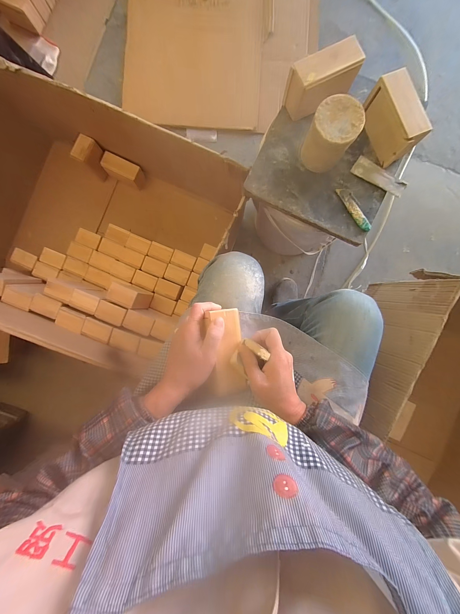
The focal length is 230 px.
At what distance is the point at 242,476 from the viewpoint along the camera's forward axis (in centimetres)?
17.6

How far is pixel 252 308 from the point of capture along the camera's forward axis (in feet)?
1.41

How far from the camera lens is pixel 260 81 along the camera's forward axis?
0.83 meters

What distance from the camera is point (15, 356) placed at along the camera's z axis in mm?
896

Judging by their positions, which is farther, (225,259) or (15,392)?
(15,392)

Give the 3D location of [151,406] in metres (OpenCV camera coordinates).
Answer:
(-0.102, 0.130, 0.297)

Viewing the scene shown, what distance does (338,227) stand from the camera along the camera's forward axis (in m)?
0.47

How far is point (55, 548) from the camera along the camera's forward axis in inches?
5.79

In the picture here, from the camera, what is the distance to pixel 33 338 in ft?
1.68

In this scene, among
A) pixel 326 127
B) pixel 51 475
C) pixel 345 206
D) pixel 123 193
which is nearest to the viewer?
pixel 51 475

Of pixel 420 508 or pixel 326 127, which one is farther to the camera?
pixel 326 127

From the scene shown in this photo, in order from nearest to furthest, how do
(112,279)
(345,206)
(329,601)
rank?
(329,601) → (345,206) → (112,279)

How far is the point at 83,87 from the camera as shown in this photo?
2.704 feet

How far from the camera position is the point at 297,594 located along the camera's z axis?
151 millimetres

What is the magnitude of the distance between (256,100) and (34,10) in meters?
0.81

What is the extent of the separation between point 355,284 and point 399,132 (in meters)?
0.49

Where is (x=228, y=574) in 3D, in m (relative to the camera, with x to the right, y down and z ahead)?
(-0.001, 0.182, 0.155)

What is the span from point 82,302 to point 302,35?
119.7cm

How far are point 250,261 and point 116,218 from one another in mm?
657

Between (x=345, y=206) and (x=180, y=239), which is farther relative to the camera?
(x=180, y=239)

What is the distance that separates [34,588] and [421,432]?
3.810 feet

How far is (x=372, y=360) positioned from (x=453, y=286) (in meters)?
0.29

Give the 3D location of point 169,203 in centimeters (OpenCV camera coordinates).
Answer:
(-22.8, -39.3, 86.4)
